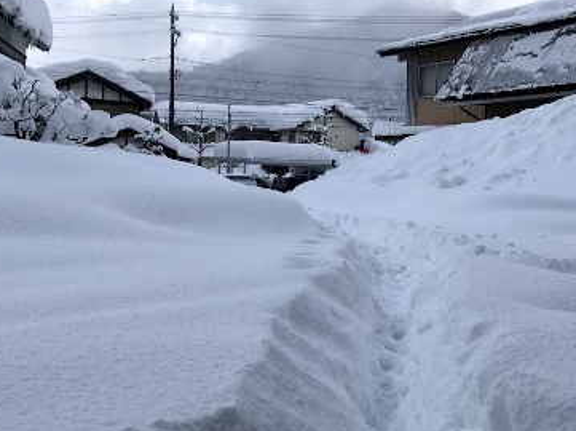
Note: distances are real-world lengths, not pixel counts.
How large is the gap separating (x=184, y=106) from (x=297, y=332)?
147ft

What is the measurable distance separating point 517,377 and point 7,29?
60.9 feet

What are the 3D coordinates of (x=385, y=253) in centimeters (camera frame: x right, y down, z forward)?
(132, 50, 789)

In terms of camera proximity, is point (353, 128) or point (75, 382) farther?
point (353, 128)

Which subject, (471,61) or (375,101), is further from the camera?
(375,101)

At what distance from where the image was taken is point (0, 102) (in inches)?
477

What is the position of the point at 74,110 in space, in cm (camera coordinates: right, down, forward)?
(-502, -248, 1398)

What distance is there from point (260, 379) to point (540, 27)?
48.7ft

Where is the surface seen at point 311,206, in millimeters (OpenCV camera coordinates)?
(551, -211, 13196)

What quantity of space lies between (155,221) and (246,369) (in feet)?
12.4

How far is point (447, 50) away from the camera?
56.2 feet

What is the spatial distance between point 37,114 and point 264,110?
1309 inches

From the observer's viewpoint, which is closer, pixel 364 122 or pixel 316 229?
pixel 316 229

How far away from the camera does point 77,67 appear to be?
2770 cm

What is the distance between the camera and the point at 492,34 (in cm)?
1553

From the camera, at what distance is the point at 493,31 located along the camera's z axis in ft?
50.4

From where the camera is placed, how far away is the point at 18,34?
18175mm

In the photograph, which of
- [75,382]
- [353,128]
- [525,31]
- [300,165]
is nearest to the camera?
[75,382]

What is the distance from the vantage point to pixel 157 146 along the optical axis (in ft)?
69.6

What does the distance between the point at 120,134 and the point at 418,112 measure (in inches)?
457

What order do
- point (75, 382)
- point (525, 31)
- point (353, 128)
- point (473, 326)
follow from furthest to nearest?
1. point (353, 128)
2. point (525, 31)
3. point (473, 326)
4. point (75, 382)

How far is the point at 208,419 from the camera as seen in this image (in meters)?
1.96

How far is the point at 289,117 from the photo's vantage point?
4399cm
